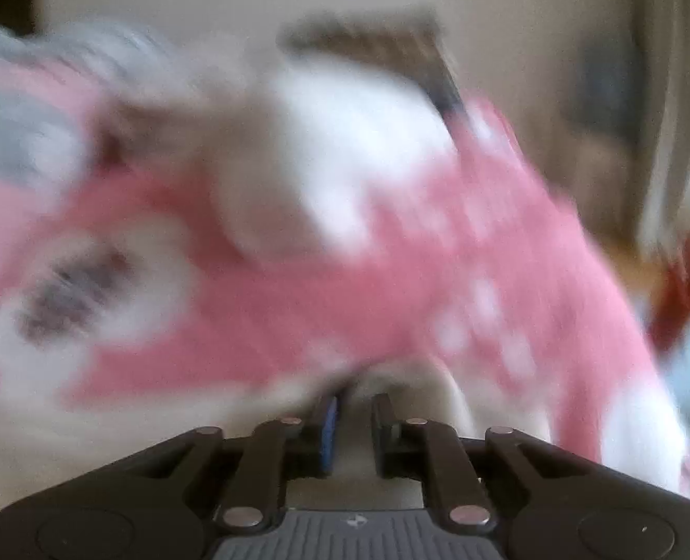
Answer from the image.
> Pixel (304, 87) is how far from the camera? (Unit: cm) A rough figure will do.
22
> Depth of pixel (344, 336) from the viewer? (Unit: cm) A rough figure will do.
21
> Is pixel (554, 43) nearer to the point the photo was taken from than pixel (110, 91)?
No
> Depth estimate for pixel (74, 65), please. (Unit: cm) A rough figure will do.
47
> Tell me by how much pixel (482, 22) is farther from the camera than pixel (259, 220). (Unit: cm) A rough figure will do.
88
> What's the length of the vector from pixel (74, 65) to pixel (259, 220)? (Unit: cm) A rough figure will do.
58
